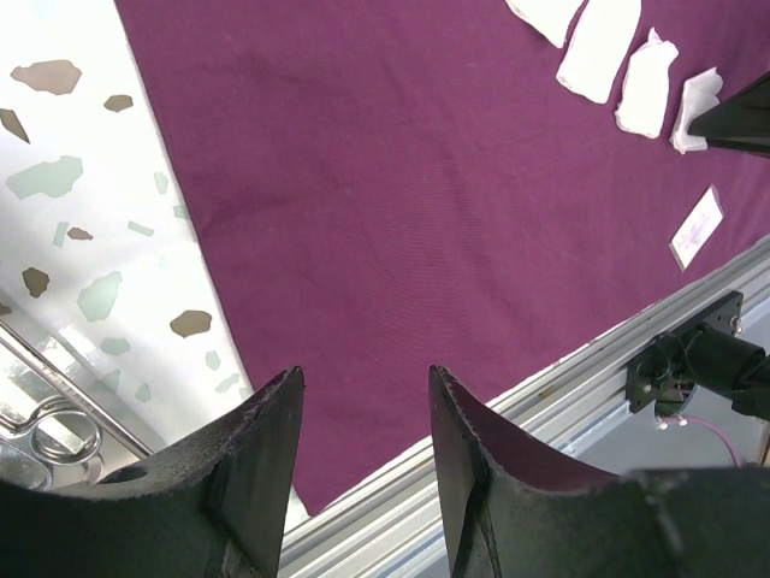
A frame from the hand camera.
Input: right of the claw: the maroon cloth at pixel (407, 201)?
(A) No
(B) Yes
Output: B
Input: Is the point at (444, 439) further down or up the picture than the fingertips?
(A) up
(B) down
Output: B
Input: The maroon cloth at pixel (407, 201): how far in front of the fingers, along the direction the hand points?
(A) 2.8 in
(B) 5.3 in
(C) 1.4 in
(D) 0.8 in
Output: B
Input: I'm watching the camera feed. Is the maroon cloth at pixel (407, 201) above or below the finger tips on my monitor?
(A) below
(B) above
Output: B
